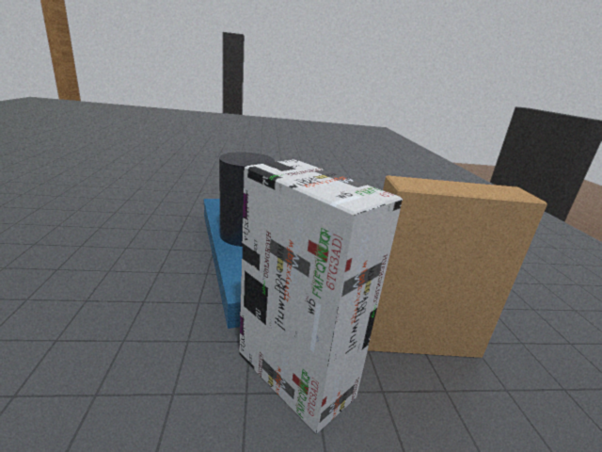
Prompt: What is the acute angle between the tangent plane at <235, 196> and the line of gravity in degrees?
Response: 0

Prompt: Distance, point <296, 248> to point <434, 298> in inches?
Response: 3.7

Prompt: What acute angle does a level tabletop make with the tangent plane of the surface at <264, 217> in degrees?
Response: 90

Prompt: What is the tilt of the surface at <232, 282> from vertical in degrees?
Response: 90

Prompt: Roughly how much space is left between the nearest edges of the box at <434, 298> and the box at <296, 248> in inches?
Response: 1.1

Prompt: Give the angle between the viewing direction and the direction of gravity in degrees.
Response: 65

